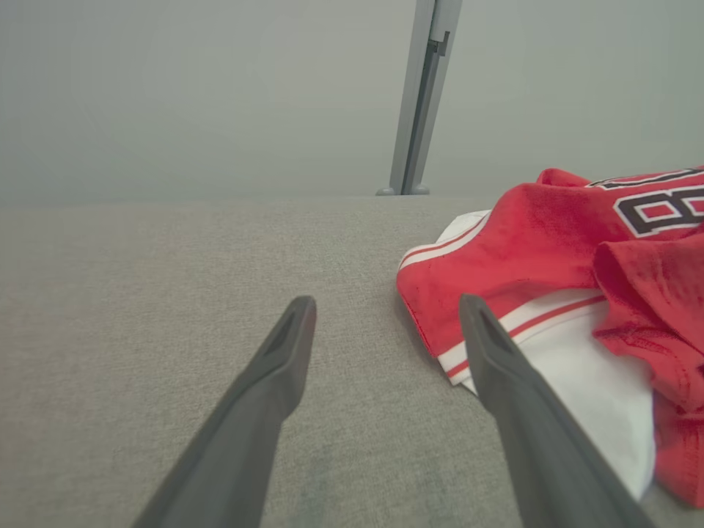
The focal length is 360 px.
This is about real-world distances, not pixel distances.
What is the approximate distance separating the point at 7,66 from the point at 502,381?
0.607 metres

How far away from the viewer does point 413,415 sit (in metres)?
0.170

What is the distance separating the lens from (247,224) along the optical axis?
0.308 meters

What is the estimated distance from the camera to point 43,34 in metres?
0.426

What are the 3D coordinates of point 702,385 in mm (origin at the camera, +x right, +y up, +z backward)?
(159, -55, -140)

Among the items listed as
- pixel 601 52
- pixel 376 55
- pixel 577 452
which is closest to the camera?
pixel 577 452

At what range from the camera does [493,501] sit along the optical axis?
14.3 centimetres

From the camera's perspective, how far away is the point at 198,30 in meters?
0.465

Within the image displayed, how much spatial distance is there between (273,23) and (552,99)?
49.4 cm

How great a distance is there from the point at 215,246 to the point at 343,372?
14.6 centimetres

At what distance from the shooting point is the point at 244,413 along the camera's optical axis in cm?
7.0

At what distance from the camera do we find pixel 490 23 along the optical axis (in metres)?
0.546

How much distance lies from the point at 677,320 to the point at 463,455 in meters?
0.125

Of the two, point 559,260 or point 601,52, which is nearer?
point 559,260

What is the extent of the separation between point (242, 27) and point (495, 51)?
1.262 ft

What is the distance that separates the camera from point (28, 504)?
0.444ft

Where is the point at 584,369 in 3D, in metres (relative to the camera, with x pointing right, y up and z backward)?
(0.117, -0.053, -0.167)

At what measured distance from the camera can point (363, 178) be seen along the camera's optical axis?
647 millimetres

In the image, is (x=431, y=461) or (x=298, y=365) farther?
(x=431, y=461)

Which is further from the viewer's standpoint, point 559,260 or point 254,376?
point 559,260

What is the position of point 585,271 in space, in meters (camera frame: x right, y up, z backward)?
(0.126, -0.004, -0.181)

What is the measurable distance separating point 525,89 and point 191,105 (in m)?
0.540

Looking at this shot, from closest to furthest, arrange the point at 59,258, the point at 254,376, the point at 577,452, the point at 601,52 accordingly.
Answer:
the point at 577,452
the point at 254,376
the point at 59,258
the point at 601,52
